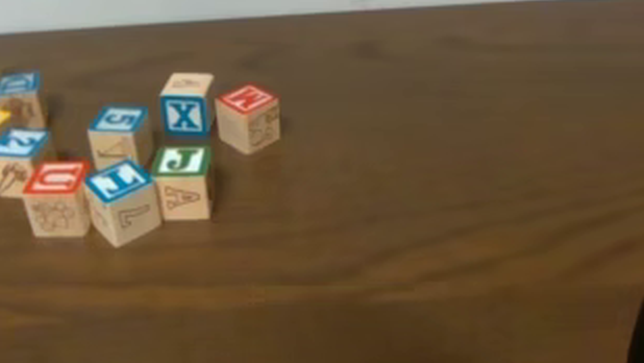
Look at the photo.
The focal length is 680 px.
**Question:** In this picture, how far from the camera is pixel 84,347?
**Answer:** Approximately 0.309 m

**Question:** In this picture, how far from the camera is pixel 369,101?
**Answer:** Approximately 0.478 m

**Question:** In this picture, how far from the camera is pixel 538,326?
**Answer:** Approximately 0.316 m

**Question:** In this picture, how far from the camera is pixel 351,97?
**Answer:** Approximately 0.484 m

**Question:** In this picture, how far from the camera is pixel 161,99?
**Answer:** Approximately 0.435 m

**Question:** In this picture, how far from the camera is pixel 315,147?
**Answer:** Approximately 0.434 m

